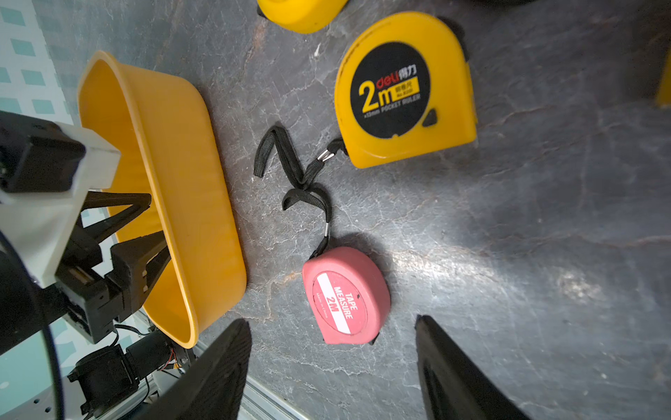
- remaining gripper advance to the pink tape measure at x=345, y=294? A rough figure will do.
- around 5 cm
